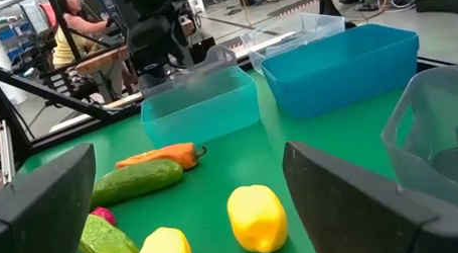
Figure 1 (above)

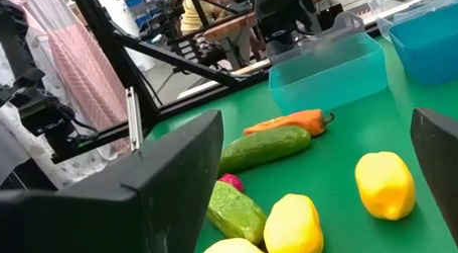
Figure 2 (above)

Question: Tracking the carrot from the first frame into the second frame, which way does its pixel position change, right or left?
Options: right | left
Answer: right

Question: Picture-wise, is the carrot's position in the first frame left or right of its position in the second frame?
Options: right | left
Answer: left

